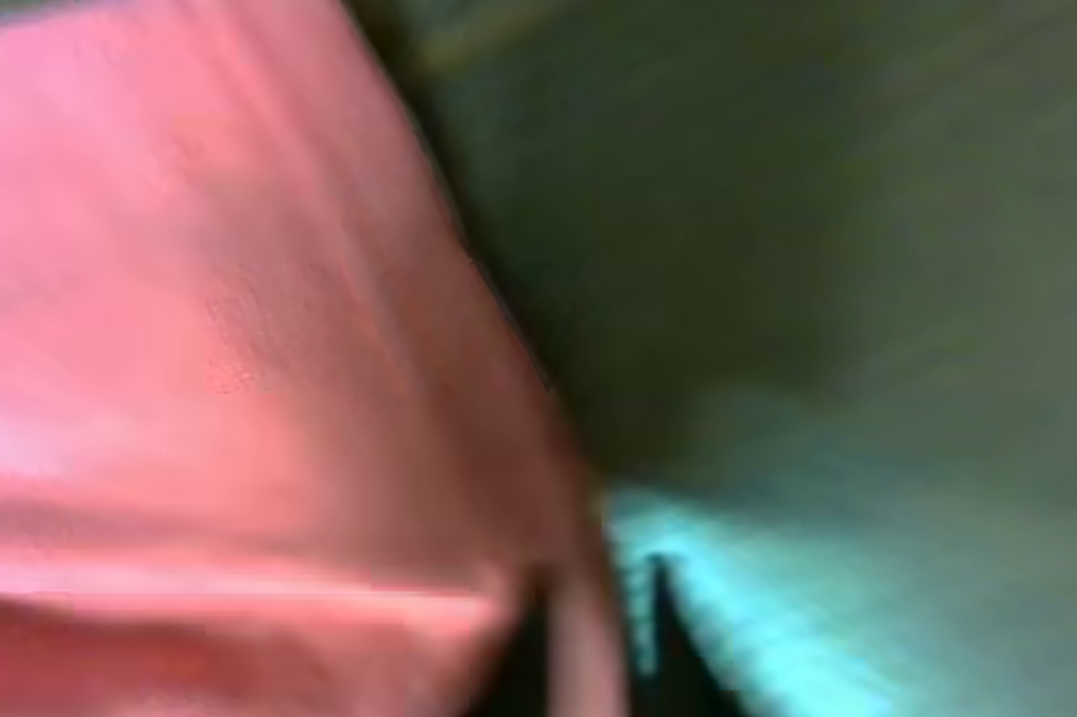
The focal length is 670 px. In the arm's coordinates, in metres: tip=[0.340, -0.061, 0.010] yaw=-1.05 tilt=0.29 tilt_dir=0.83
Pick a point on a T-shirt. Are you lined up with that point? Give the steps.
T-shirt: pixel (213, 351)
Spot straight below the gripper: (605, 551)
Error right in the picture ≈ -0.068 m
Error up in the picture ≈ 0.034 m
Picture right, in the arm's axes = (cos(yaw), sin(yaw)) = (cos(-1.05), sin(-1.05)) = (0.498, -0.867)
Picture up, in the arm's axes = (-sin(yaw), cos(yaw)) = (0.867, 0.498)
Move = error right × picture right + error up × picture up = -0.068 × (0.498, -0.867) + 0.034 × (0.867, 0.498) = (-0.004, 0.076) m
Goal = tip + move = (0.340, -0.061) + (-0.004, 0.076) = (0.336, 0.015) m
Length of the move = √((-0.004)² + 0.076²) = 0.076 m
Lined up (within 0.02 m)? 0.076 ≥ 0.02, so no
